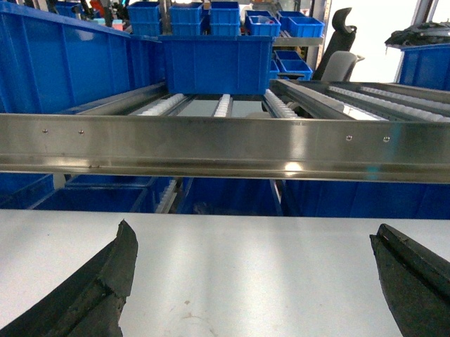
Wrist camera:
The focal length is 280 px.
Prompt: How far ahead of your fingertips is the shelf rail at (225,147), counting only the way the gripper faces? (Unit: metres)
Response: 0.326 m

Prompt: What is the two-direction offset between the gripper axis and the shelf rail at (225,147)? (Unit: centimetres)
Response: 1.6 cm to the left / 12.1 cm down

